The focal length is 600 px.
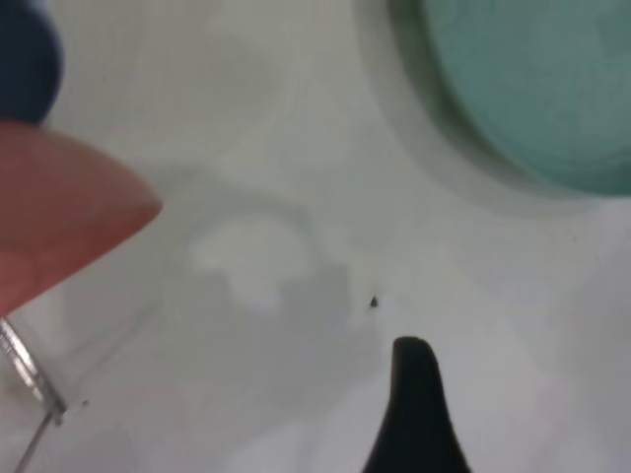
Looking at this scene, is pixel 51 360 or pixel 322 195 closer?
pixel 51 360

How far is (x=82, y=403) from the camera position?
0.739 ft

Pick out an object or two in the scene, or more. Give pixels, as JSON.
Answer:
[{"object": "pink plate", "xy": [59, 207]}, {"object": "rack wire", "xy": [30, 378]}]

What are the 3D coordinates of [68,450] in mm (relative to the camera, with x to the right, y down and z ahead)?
(-93, 76, 224)

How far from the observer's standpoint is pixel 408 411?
0.10 meters

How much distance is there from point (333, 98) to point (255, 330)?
0.10 metres

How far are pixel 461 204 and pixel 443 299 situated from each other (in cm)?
4.5

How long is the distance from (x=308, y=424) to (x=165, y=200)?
0.364 ft

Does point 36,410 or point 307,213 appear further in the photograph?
point 307,213

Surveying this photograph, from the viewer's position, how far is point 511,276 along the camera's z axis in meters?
0.29

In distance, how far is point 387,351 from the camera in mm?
270

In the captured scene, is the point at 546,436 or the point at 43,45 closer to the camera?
the point at 43,45

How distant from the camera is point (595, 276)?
0.31 metres

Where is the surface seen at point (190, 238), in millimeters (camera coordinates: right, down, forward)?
(-52, -2, 238)

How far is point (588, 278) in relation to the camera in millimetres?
310

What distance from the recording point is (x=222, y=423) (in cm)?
24.4

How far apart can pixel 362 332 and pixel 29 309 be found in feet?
0.43

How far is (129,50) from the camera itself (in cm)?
23.0
